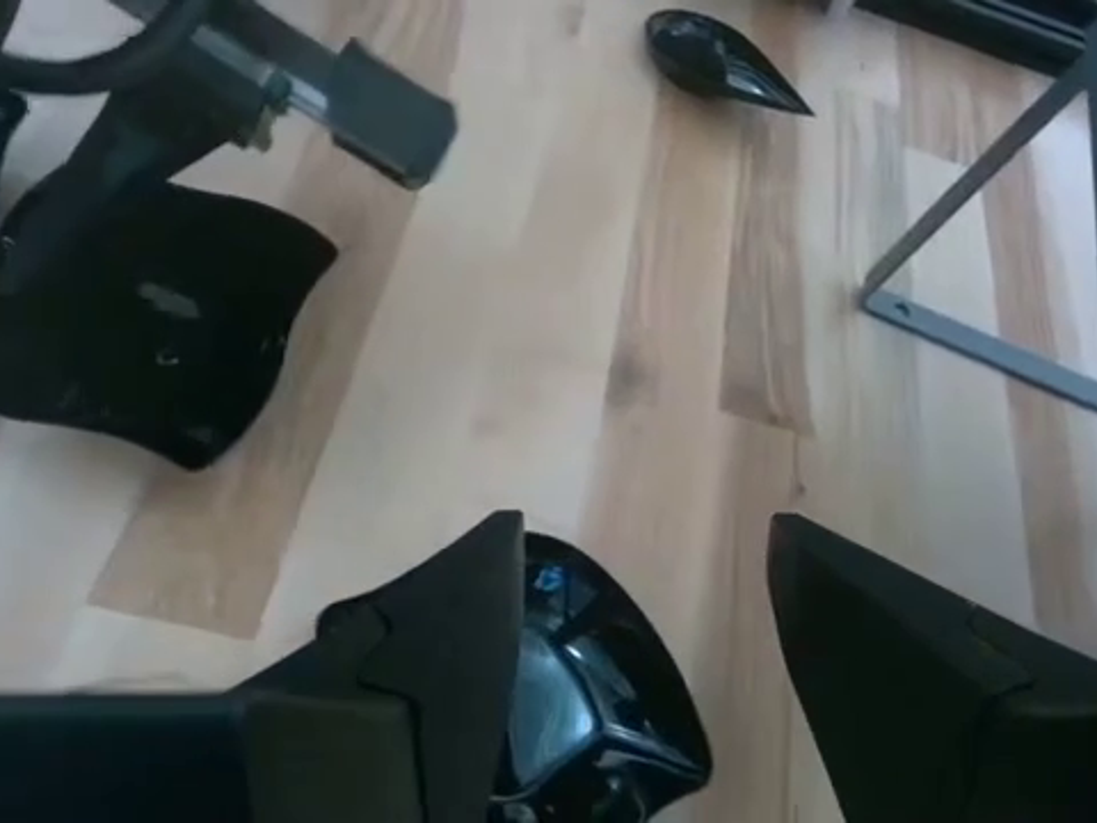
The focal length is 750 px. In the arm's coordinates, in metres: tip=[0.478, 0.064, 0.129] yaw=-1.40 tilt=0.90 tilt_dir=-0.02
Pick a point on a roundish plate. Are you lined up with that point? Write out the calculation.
Roundish plate: at (599, 684)
Where the gripper would land if it went straight down: (512, 689)
Error right in the picture: about 0.020 m
Error up in the picture: about -0.001 m
Picture right, in the arm's axes = (cos(yaw), sin(yaw)) = (cos(-1.40), sin(-1.40)) = (0.170, -0.985)
Picture up, in the arm's axes = (-sin(yaw), cos(yaw)) = (0.985, 0.170)
Move = error right * picture right + error up * picture up = 0.020 * (0.170, -0.985) + (-0.001) * (0.985, 0.170) = (0.002, -0.020) m
Goal = tip + move = (0.478, 0.064) + (0.002, -0.020) = (0.480, 0.044) m
Distance to move = sqrt(0.002^2 + (-0.020)^2) = 0.02010 m
Lined up (within 0.02 m)? 0.02010 >= 0.02, so no
